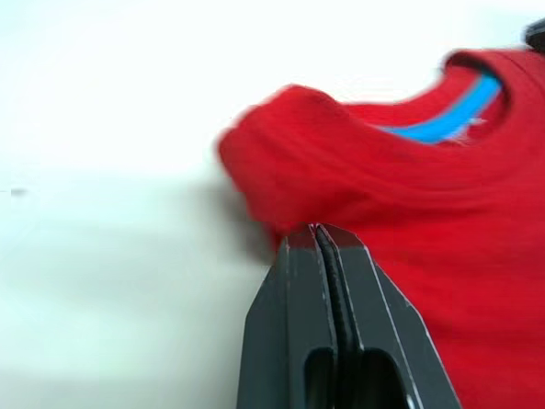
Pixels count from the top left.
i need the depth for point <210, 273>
~10.4 cm.

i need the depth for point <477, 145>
~14.0 cm.

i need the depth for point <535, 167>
~13.6 cm.

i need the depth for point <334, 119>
~11.8 cm.

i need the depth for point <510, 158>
~13.8 cm.

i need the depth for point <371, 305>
~6.2 cm.

